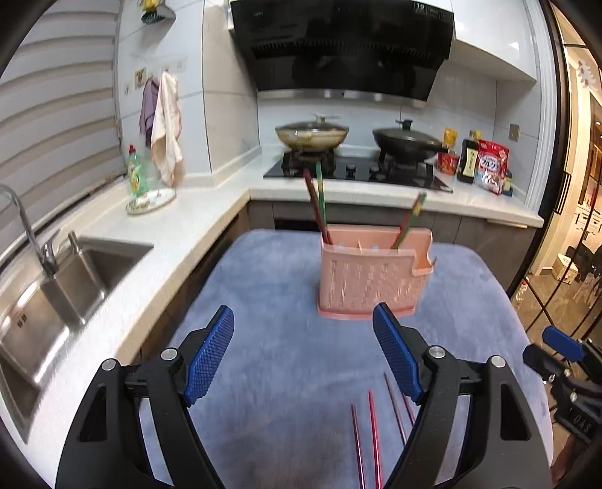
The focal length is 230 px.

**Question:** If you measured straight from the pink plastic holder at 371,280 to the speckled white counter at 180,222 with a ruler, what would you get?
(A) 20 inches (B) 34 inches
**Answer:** A

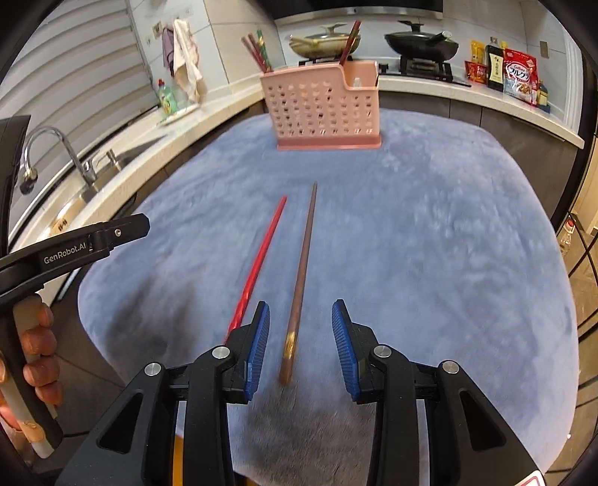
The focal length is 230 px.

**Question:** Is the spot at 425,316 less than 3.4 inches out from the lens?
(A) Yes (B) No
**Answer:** B

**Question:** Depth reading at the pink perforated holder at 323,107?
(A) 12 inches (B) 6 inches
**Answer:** A

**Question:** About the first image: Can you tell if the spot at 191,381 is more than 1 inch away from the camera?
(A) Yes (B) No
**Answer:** A

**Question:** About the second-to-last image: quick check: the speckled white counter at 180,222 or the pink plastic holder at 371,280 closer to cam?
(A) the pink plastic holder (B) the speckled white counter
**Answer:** A

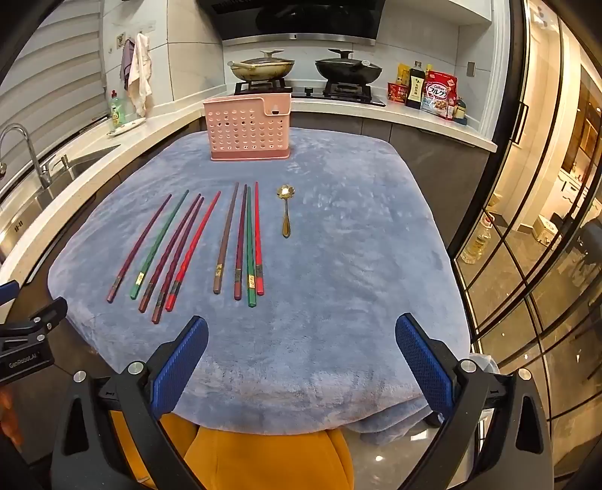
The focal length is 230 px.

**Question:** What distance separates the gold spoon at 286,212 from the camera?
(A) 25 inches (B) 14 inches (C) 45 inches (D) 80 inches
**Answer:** B

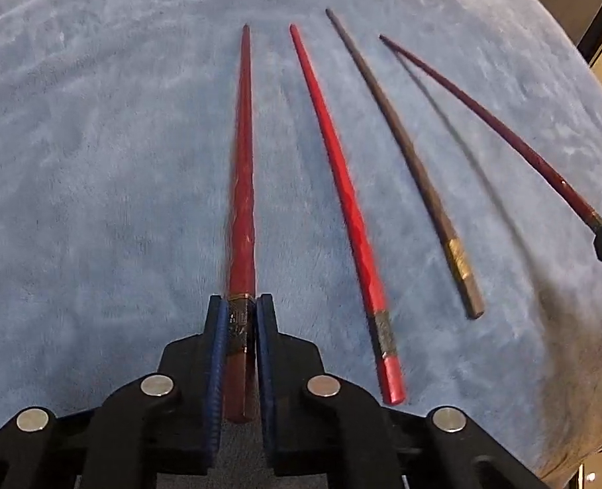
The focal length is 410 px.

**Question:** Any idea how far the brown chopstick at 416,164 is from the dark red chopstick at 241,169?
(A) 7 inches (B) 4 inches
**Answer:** B

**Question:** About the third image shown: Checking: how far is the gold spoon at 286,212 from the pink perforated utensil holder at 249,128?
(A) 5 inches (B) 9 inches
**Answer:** B

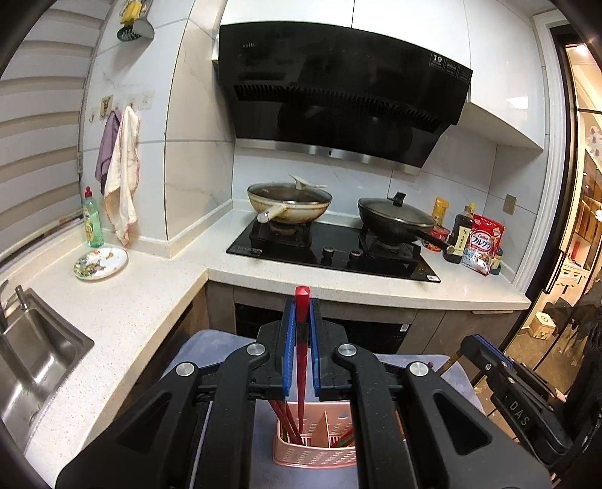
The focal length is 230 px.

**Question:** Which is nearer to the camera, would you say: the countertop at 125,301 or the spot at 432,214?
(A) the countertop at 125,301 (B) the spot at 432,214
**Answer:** A

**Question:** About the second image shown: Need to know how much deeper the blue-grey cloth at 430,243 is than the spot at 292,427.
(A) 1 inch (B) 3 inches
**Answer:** B

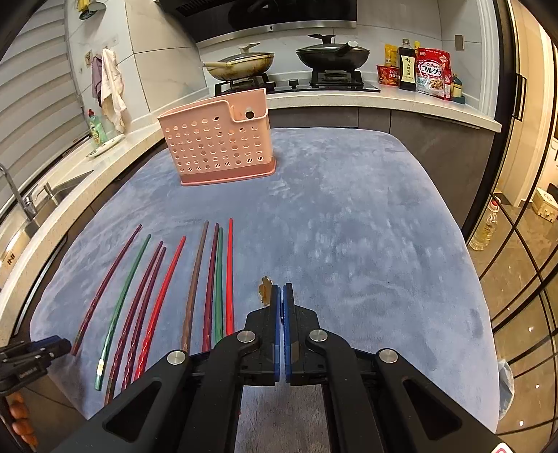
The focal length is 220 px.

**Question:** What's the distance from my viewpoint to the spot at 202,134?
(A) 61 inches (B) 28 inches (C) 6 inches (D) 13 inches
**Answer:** D

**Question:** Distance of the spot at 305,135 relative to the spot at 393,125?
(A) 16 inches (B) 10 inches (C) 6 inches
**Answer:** A

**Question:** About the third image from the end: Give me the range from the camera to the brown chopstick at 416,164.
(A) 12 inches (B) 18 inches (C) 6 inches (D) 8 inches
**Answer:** D

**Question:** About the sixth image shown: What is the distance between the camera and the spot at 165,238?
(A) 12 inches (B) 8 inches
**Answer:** A

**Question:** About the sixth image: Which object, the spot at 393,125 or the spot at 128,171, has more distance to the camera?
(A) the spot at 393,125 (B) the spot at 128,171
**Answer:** A

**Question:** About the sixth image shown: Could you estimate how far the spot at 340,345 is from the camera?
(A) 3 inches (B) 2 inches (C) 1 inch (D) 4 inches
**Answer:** A

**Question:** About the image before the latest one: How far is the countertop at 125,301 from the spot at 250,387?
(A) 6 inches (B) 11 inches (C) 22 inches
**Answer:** C

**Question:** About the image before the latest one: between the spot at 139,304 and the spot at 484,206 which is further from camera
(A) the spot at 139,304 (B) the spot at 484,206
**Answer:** B

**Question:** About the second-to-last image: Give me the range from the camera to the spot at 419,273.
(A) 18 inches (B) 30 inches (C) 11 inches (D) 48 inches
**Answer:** B

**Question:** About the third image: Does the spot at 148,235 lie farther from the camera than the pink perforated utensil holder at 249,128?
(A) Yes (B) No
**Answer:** B

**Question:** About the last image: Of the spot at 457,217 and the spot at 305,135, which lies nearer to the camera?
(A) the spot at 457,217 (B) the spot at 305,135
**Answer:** B

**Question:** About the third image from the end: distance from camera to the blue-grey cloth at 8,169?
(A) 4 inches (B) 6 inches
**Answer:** B

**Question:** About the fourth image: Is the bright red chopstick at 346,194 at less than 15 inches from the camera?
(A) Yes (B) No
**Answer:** A

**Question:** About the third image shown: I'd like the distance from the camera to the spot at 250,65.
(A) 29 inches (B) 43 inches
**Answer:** A

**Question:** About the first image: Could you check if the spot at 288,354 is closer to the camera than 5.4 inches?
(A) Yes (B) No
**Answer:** B

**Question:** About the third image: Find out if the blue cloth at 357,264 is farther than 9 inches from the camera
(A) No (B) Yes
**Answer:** B

